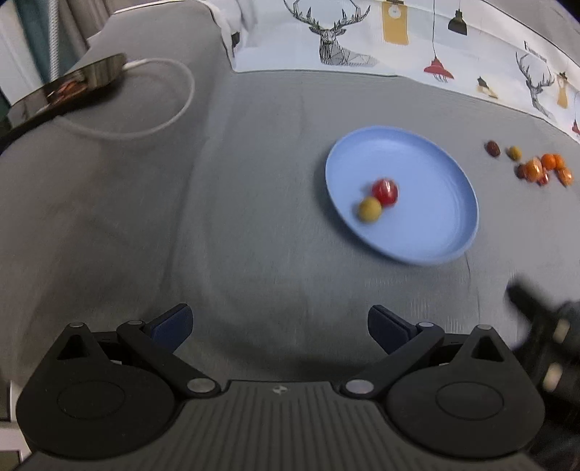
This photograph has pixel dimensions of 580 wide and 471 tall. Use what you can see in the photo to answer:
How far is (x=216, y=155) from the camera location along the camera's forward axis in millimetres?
335

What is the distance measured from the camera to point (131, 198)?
0.641 ft

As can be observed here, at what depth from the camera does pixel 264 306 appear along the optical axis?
0.824 ft

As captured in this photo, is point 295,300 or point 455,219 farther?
point 455,219

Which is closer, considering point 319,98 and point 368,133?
point 368,133

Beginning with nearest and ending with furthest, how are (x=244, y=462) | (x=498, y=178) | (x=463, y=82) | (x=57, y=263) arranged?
1. (x=244, y=462)
2. (x=57, y=263)
3. (x=498, y=178)
4. (x=463, y=82)

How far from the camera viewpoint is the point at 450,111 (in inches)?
15.20

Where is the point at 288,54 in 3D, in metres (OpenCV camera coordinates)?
(0.011, -0.381, 0.452)

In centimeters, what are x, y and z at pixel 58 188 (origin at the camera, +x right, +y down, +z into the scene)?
(-16.2, -3.8, 14.1)

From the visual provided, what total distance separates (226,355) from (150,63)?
0.992 feet

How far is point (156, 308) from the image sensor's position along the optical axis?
0.700 feet

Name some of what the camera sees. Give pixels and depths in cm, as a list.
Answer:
- blue plate (440,232): 27.3 cm

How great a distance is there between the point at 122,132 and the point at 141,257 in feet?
0.348

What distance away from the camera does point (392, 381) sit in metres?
0.061

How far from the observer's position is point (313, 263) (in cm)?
26.8

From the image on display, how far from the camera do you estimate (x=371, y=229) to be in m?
0.278

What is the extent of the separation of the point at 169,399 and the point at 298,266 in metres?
0.220

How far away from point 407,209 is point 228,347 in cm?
24.5
